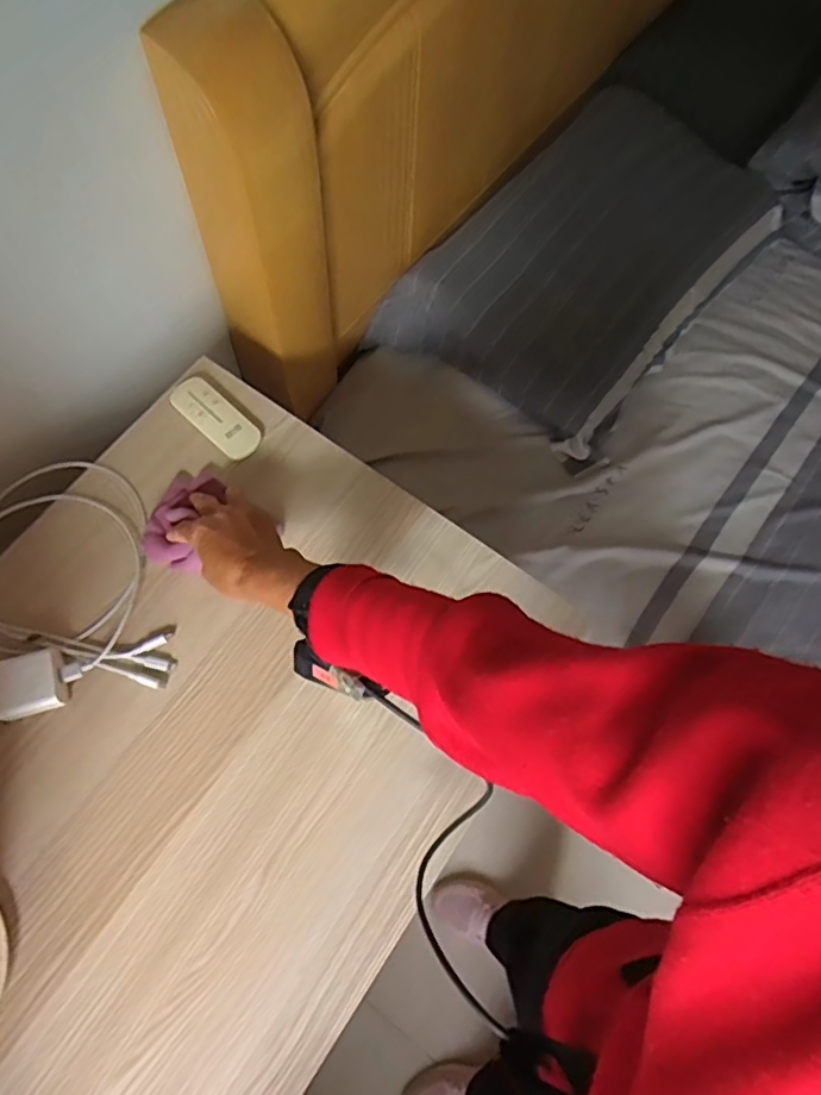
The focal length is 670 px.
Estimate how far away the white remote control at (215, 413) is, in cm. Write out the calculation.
Edges: (178, 384), (253, 453)
True size across the line of sight ≈ 10.4 cm
Size in the image = √((253 - 178)² + (453 - 384)²) = 102 px
Distance from the camera = focal length · true size / size in the image = 670 · 10.4 / 102 = 68.3 cm
